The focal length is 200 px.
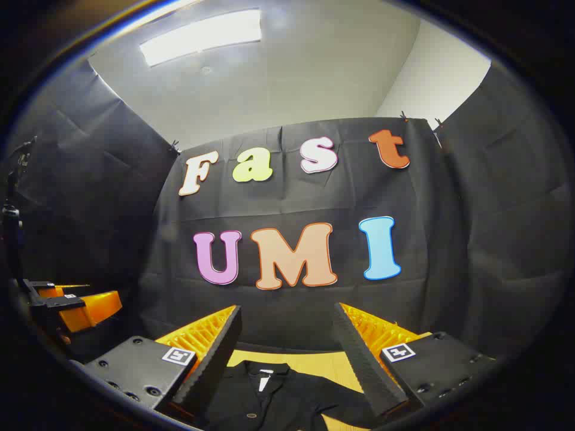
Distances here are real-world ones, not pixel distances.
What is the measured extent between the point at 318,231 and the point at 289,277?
258 mm

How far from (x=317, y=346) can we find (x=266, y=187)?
0.90m

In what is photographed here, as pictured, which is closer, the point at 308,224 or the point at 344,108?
the point at 308,224

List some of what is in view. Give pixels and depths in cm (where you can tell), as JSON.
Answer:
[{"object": "yellow table", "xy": [327, 361], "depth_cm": 53.4}, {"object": "dark stand", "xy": [14, 215]}]

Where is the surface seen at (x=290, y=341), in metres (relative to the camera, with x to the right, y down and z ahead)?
(0.019, 0.629, 0.709)

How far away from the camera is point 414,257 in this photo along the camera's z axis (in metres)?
0.69

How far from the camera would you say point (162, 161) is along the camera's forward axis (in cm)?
109.7

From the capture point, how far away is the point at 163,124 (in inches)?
74.60

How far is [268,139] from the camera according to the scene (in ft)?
3.61

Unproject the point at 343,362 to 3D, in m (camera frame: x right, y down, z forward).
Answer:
(0.215, 0.603, 0.508)

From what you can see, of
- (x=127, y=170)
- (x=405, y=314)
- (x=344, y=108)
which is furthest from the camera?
(x=344, y=108)

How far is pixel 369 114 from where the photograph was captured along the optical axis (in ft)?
6.65

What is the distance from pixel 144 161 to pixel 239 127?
63.08 inches

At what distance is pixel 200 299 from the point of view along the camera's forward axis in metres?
0.86

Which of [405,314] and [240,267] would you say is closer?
[405,314]

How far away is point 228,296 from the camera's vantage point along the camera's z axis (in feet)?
2.76

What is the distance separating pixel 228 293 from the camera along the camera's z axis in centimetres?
84.6

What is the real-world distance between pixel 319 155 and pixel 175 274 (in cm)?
108.0
